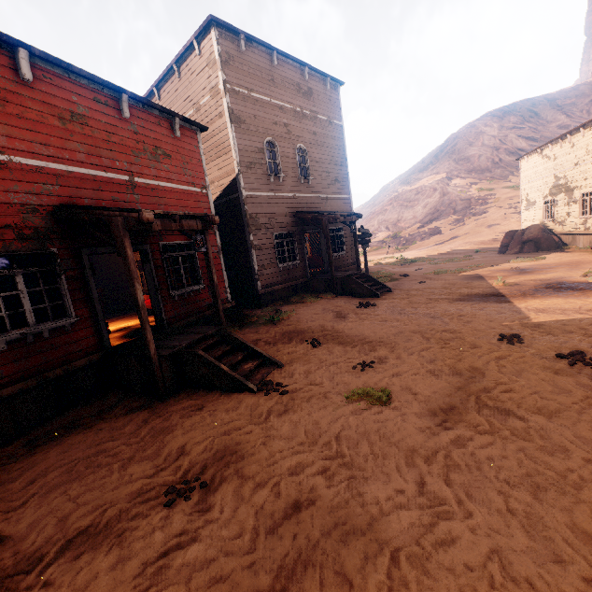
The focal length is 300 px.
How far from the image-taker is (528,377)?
15.6 feet

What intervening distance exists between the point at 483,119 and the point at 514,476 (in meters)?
78.4

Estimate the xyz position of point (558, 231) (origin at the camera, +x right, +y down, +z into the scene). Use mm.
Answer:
(18390, -4537, 20851)

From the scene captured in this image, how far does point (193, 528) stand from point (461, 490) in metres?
2.71

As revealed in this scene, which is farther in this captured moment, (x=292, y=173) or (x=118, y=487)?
(x=292, y=173)

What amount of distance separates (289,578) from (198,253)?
883cm

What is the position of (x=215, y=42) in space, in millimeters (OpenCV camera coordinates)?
(-3008, -9437, 11136)

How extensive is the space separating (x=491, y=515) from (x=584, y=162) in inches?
939

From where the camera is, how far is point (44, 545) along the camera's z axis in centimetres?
307

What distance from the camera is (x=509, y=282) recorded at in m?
11.8

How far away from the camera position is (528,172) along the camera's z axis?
23.8m

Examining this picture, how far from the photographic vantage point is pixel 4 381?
5.20m

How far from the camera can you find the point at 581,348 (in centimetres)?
545

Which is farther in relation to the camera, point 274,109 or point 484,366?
point 274,109

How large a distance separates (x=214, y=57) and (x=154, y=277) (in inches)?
362

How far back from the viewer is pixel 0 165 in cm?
535

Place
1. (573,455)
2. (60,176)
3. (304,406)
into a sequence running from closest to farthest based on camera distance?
(573,455) → (304,406) → (60,176)

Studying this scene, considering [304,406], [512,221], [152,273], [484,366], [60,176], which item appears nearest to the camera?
[304,406]

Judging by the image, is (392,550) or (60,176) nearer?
(392,550)

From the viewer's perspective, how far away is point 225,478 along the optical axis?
360 centimetres

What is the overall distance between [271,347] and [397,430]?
14.4 ft

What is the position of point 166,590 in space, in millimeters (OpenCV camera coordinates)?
(-1061, 2417, 2454)

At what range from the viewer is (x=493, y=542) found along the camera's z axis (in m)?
2.45
